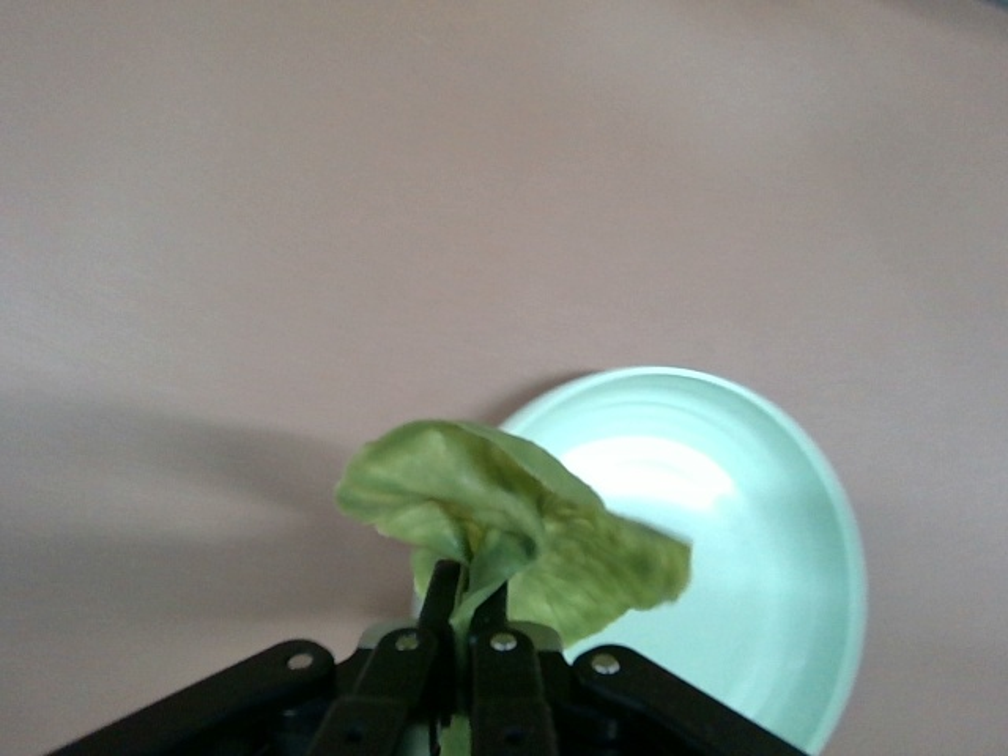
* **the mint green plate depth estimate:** 27 centimeters
